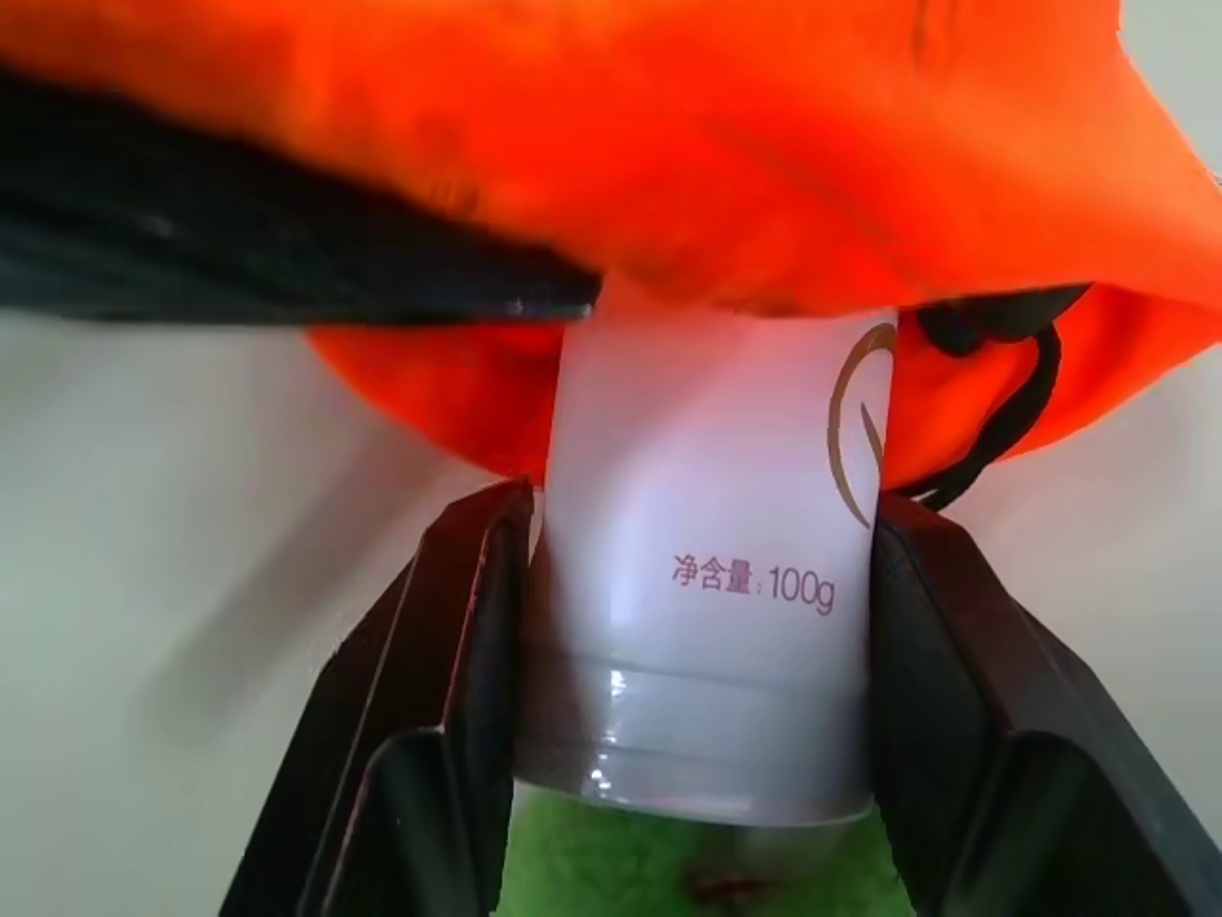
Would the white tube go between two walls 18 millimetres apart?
nope
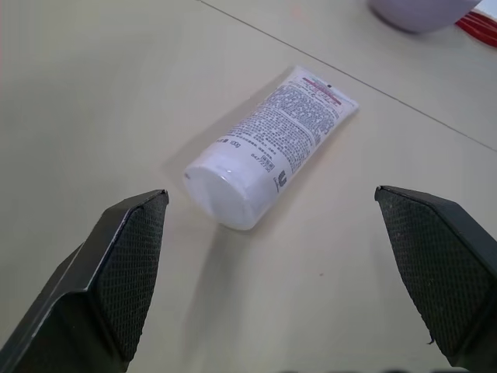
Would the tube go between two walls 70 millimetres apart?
yep
